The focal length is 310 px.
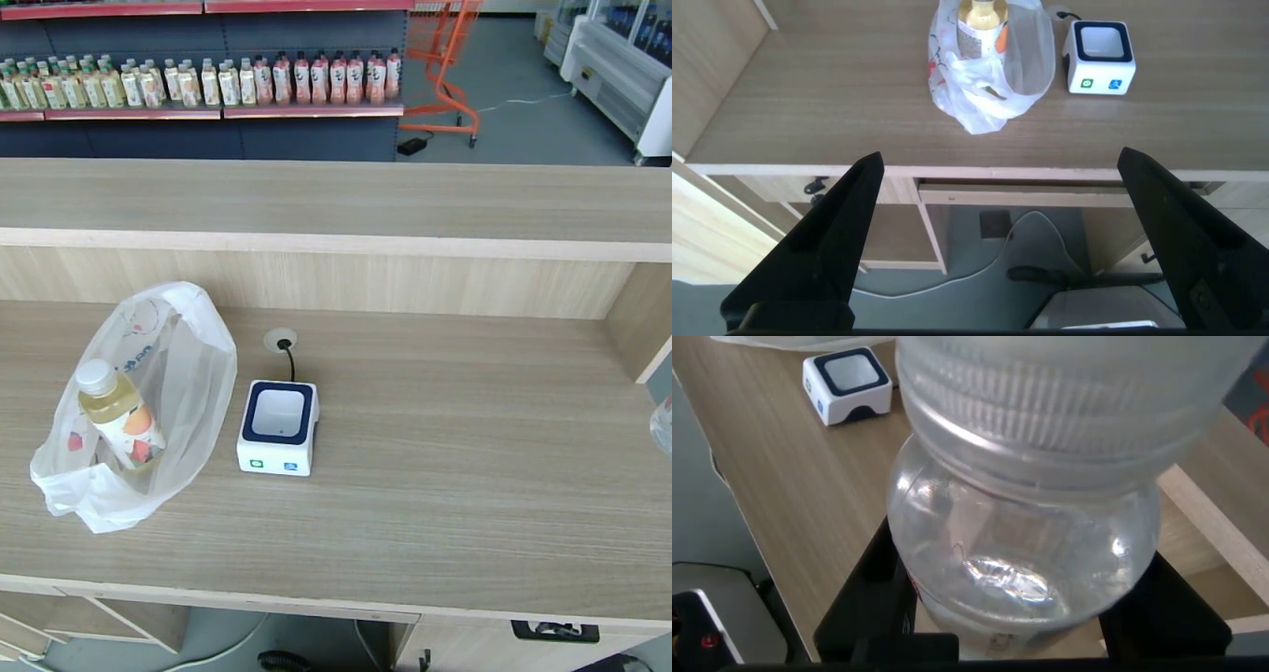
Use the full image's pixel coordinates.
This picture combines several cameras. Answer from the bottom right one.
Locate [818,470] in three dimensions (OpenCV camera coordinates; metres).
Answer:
(-0.220, -0.048, 0.440)

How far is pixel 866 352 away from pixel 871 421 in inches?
4.22

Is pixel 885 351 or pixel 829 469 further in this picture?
pixel 885 351

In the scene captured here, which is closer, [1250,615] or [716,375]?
[1250,615]

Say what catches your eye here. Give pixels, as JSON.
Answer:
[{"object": "water bottle", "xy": [1026, 513]}]

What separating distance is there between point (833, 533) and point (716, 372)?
1.046ft

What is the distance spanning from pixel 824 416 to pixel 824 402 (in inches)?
0.99

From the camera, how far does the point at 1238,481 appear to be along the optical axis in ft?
1.007

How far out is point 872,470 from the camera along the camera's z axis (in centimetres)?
47.2

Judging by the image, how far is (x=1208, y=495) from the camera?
0.271 m

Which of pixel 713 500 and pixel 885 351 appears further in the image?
pixel 713 500

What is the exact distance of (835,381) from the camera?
454 millimetres

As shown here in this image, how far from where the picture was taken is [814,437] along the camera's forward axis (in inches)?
18.24

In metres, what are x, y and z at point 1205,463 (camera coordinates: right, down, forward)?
(0.232, -0.039, 0.297)

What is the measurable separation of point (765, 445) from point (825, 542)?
0.563ft

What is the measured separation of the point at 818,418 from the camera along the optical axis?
48.2cm

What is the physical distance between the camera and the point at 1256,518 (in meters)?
0.287

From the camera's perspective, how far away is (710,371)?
454mm
